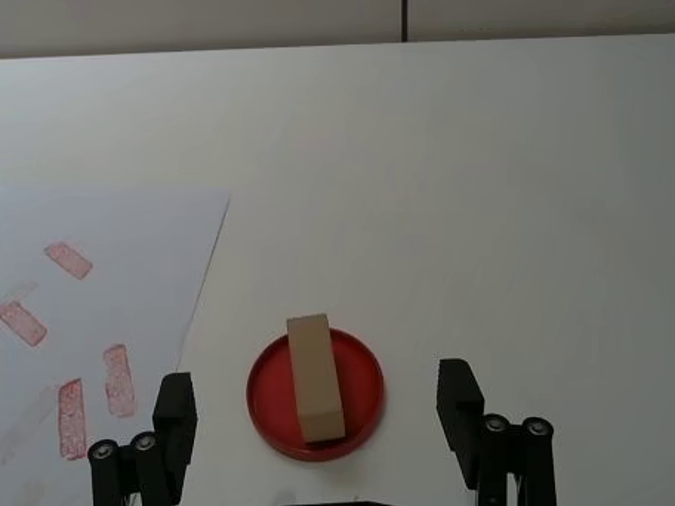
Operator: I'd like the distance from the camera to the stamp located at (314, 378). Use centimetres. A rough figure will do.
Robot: about 24 cm
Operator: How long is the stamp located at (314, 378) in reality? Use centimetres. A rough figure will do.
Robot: about 5 cm
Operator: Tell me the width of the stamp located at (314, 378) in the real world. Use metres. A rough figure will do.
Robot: about 0.02 m
